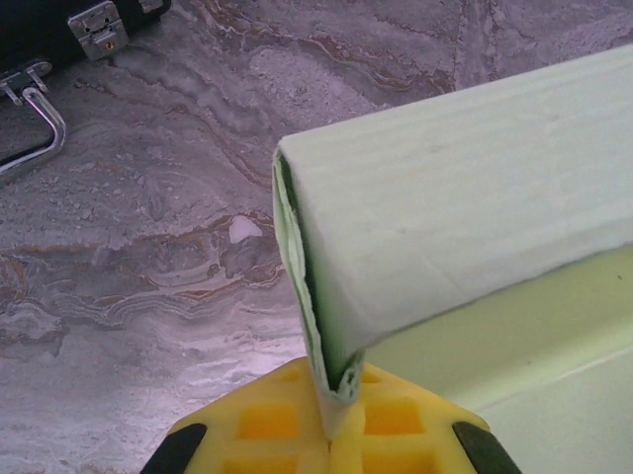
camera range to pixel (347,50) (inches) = 11.6
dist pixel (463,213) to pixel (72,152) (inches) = 10.2
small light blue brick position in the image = not visible
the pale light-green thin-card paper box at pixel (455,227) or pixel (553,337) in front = pale light-green thin-card paper box at pixel (455,227)
